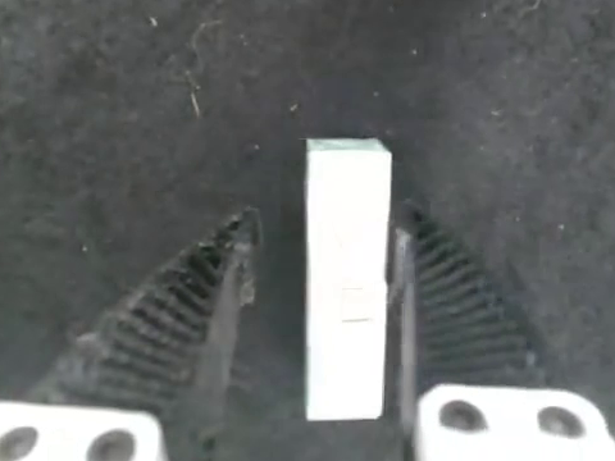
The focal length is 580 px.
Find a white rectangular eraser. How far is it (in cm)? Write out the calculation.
Location: (349, 169)
Endpoints: (306, 279), (385, 279)
Size in pixels = 385 - 306 = 79 px
True size ~ 1.6 cm
Distance from the camera = focal length * true size / size in pixels = 580 * 1.6 / 79 = 11.7 cm
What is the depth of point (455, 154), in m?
0.133
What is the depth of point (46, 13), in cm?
12.2
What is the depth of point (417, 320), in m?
0.096
